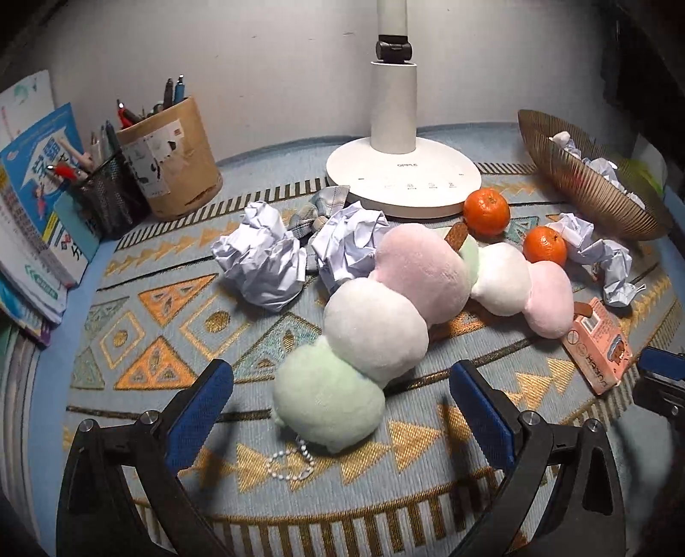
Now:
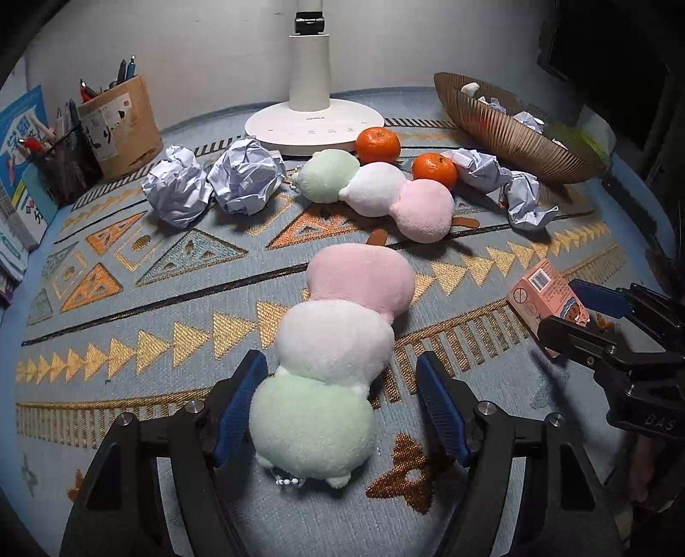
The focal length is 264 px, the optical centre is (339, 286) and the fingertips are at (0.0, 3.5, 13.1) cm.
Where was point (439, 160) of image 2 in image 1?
[553, 239]
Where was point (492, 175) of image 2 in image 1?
[597, 255]
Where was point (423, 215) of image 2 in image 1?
[556, 315]
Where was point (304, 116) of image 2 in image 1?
[394, 162]
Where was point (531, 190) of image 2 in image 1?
[625, 267]
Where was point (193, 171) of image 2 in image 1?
[287, 244]
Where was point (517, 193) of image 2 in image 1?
[614, 271]
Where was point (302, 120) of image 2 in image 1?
[393, 167]
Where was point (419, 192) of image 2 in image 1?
[548, 286]
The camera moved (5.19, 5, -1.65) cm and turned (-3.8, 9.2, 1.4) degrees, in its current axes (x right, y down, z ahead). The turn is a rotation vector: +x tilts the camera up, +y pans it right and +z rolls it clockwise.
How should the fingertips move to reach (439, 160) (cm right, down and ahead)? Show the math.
Match in image 1: (553, 239)
Lens distortion: too large to triangulate
Depth: about 17.9 cm
Right of the camera: about 7.8 cm
Down from the camera: about -9.8 cm
Offset = (right, down, depth) - fingertips = (7.8, -9.8, 17.9) - (0.0, 3.5, 13.1) = (7.8, -13.3, 4.8) cm
Between the fingers? no
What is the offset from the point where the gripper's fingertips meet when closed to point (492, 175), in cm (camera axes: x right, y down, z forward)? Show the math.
Match in image 1: (597, 255)
Lens distortion: too large to triangulate
Depth: about 17.0 cm
Right of the camera: about 12.1 cm
Down from the camera: about -8.8 cm
Offset = (right, down, depth) - fingertips = (12.1, -8.8, 17.0) - (0.0, 3.5, 13.1) = (12.1, -12.3, 3.9) cm
Between the fingers? no
